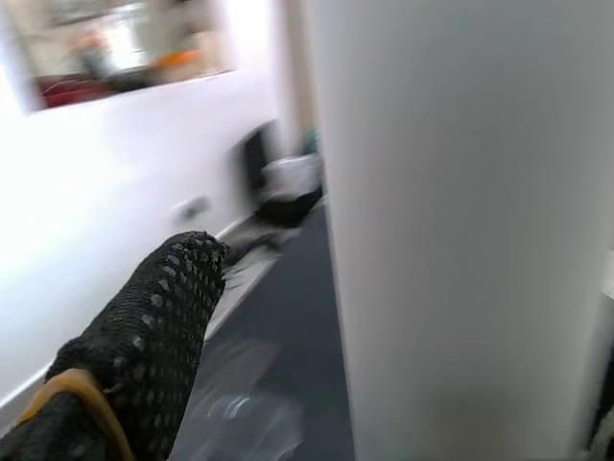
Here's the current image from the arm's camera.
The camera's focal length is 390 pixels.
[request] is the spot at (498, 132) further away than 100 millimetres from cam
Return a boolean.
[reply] false
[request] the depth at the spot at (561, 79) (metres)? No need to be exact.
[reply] 0.06 metres
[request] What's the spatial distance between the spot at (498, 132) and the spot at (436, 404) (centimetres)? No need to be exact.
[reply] 5 centimetres
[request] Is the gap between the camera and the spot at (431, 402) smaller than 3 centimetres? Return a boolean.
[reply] false
